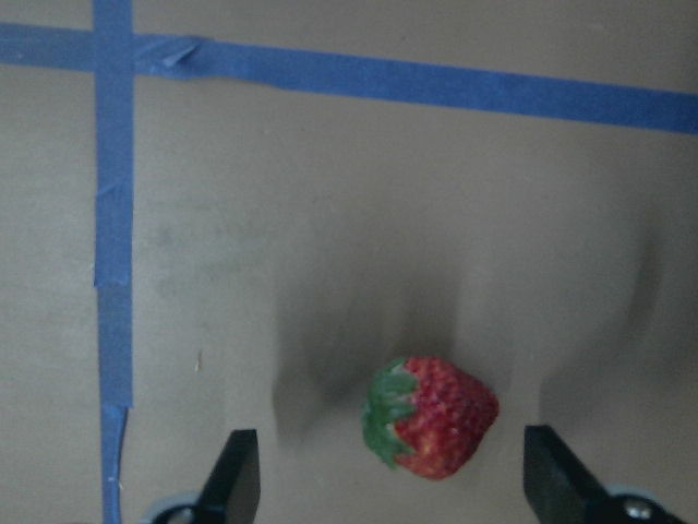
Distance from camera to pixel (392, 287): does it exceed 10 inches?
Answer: Nope
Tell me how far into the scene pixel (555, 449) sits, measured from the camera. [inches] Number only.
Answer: 5.2
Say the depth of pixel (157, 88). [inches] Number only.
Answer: 5.2
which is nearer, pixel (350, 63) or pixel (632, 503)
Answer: pixel (632, 503)
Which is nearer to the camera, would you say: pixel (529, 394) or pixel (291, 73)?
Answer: pixel (291, 73)
